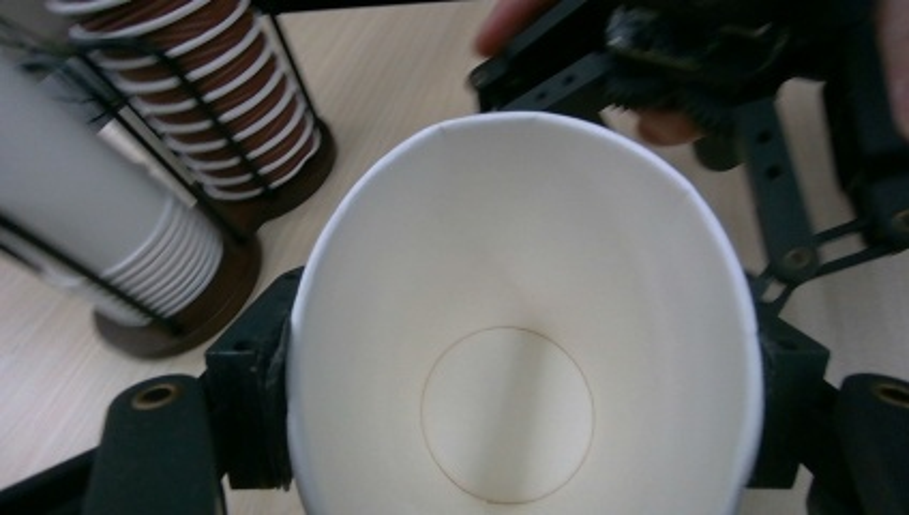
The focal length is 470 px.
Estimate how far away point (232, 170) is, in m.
0.290
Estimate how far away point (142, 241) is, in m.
0.236
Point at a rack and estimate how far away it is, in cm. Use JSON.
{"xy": [217, 290], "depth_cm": 27.2}
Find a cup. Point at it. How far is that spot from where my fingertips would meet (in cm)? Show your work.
Where the fingertips would meet: pixel (494, 289), depth ≈ 11.4 cm
Cup: pixel (526, 322), depth ≈ 12.6 cm
Forward = object depth - fingertip depth = 12.6 - 11.4 = 1.2 cm
Right of the fingertips ≈ 1.0 cm
Down from the fingertips ≈ 1.0 cm
Straight-line distance = √(forward² + right² + down²) = √(1.2² + 1.0² + 1.0²) = 1.9 cm
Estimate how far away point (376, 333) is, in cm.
9.3
